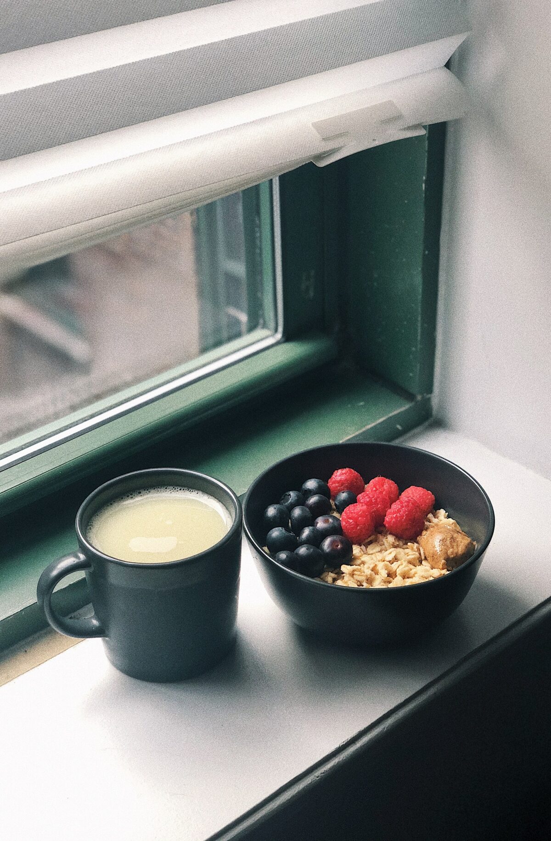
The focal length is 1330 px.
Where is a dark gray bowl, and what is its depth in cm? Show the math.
Position in the image: (368, 602)
Endpoints: (258, 564), (492, 524)
Size in the image = √((492 - 258)² + (564 - 524)²) = 237 px
Physical size ≈ 13.5 cm
Distance = focal length · physical size / size in the image = 1330 · 13.5 / 237 = 75.8 cm
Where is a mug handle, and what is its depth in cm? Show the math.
Position in the image: (49, 588)
Endpoints: (55, 561), (77, 637)
Size in the image = √((77 - 55)² + (637 - 561)²) = 79 px
Physical size ≈ 4.3 cm
Distance = focal length · physical size / size in the image = 1330 · 4.3 / 79 = 72.4 cm
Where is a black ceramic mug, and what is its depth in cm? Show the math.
Position in the image: (154, 593)
Endpoints: (154, 469), (154, 679)
Size in the image = 679 - 469 = 210 px
Physical size ≈ 11.6 cm
Distance = focal length · physical size / size in the image = 1330 · 11.6 / 210 = 73.5 cm
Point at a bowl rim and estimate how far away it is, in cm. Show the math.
Position in the image: (371, 589)
Endpoints: (243, 514), (495, 526)
Size in the image = √((495 - 243)² + (526 - 514)²) = 252 px
Physical size ≈ 14.2 cm
Distance = focal length · physical size / size in the image = 1330 · 14.2 / 252 = 74.9 cm
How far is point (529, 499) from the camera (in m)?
0.90
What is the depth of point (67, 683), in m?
0.78
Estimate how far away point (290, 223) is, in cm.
92.0
